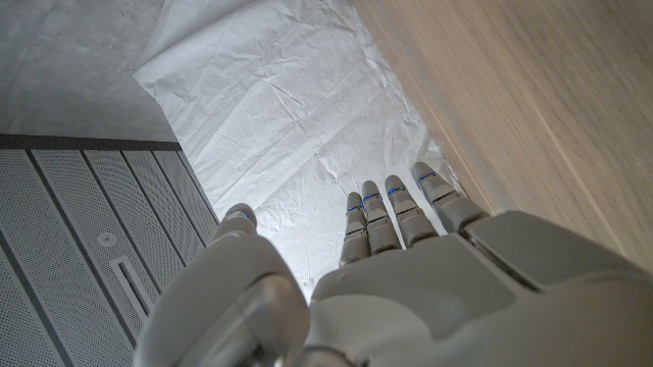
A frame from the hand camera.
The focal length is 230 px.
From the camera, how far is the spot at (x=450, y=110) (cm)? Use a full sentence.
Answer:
The camera is separated from the spot at (x=450, y=110) by 39.8cm.
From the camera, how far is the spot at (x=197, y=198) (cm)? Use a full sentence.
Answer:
The camera is separated from the spot at (x=197, y=198) by 181.7cm.
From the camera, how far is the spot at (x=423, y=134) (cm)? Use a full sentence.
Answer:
The camera is separated from the spot at (x=423, y=134) by 68.3cm.
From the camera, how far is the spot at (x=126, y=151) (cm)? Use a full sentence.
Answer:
The camera is separated from the spot at (x=126, y=151) by 151.9cm.
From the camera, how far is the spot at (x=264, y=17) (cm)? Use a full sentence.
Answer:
The camera is separated from the spot at (x=264, y=17) by 75.6cm.
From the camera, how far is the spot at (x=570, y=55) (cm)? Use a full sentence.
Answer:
The camera is separated from the spot at (x=570, y=55) by 13.7cm.
